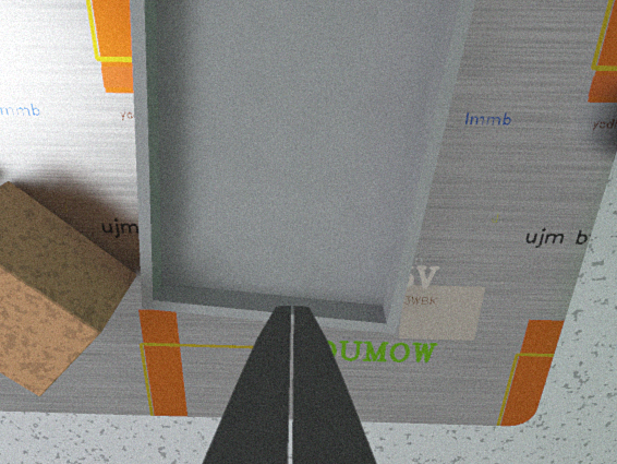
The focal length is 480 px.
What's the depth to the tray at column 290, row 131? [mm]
246 millimetres.
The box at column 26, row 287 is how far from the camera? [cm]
22.5 centimetres.
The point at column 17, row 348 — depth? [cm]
24.1 centimetres.
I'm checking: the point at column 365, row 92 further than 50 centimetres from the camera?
No.
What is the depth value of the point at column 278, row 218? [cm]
26.8 centimetres.
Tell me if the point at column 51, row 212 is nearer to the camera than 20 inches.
Yes.
